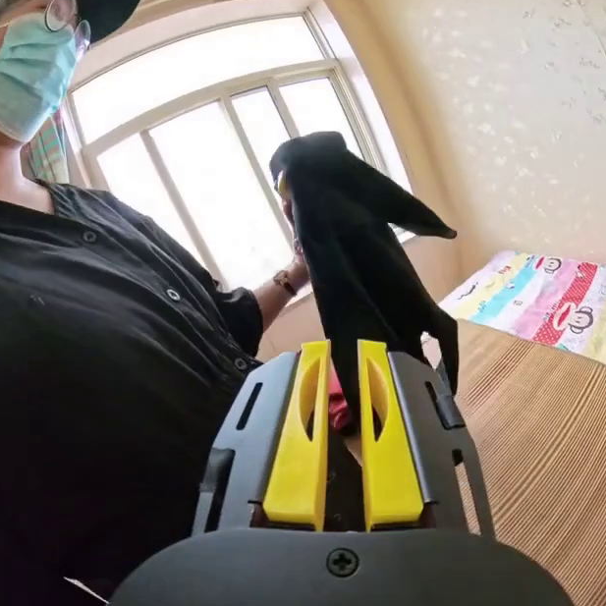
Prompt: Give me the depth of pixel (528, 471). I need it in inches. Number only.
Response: 17.5

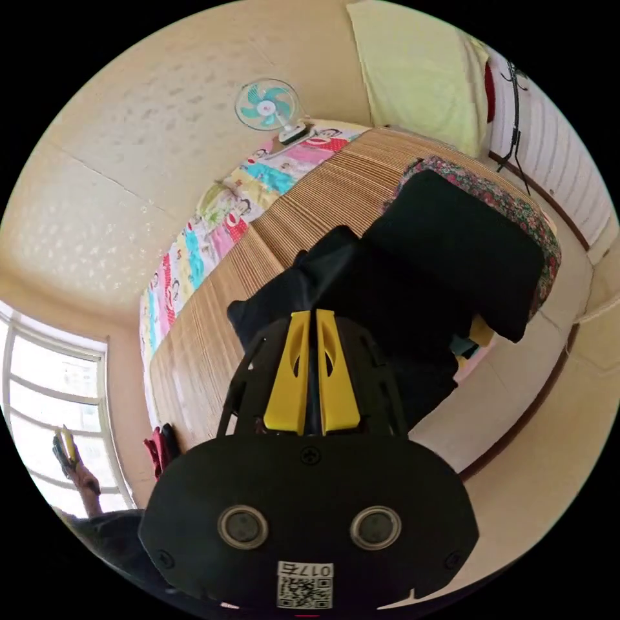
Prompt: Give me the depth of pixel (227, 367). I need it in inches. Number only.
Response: 23.5

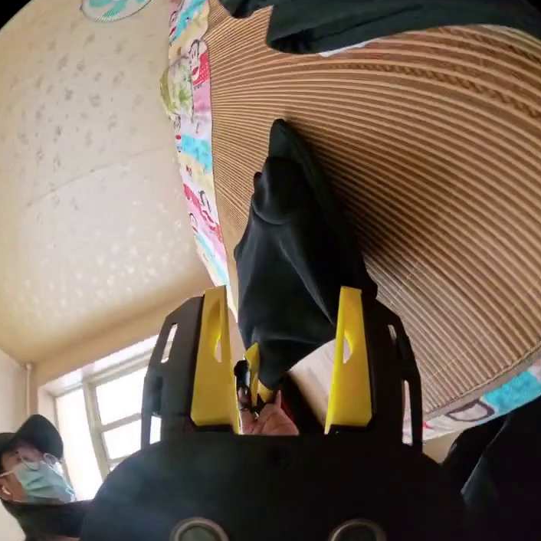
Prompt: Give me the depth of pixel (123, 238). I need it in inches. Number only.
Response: 55.3

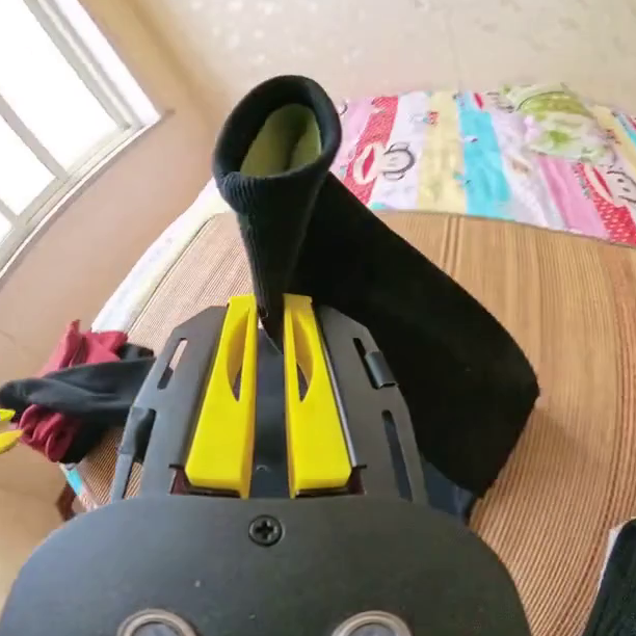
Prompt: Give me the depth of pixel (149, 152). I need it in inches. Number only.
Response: 46.1

